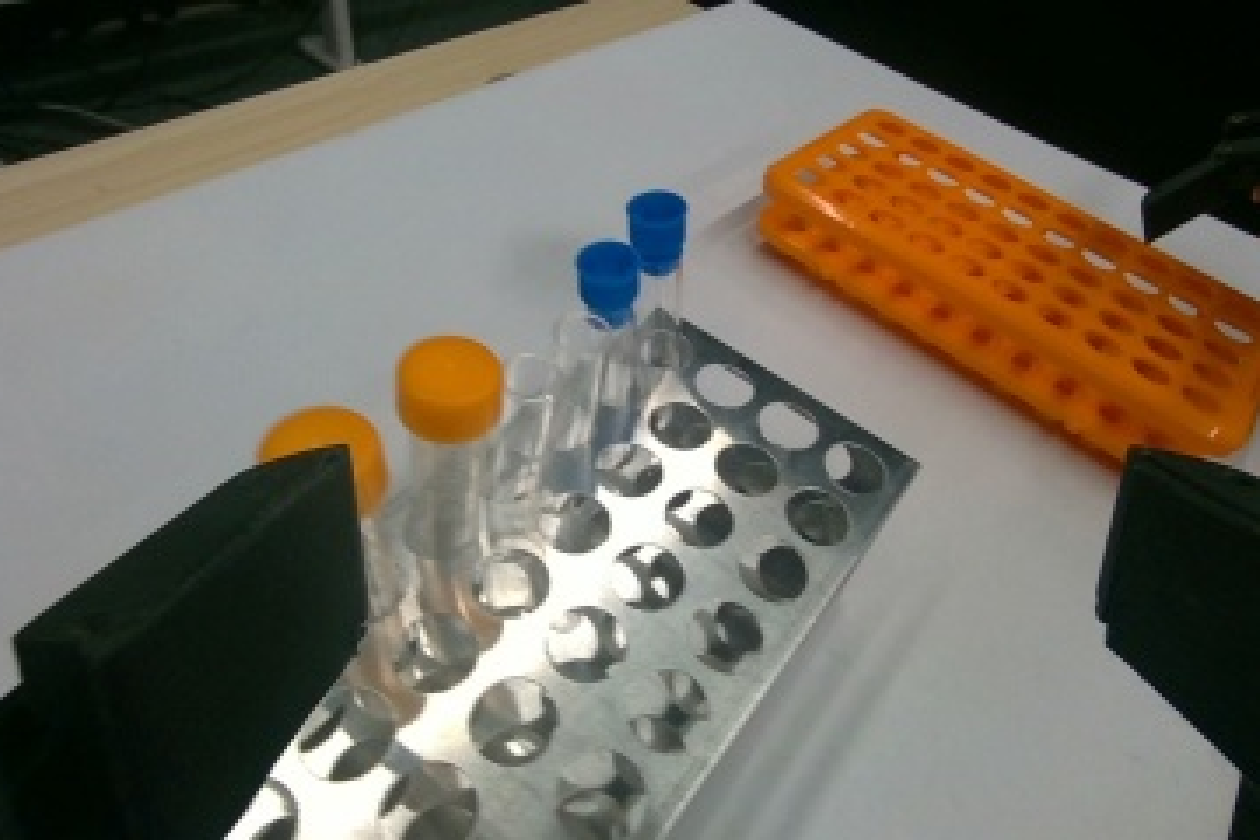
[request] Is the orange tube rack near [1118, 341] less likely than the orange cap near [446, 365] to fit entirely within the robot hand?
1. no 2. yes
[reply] 2
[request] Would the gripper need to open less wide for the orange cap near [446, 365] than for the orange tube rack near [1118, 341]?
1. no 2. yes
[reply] 2
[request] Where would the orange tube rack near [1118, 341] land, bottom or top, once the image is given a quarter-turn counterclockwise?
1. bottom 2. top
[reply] 2
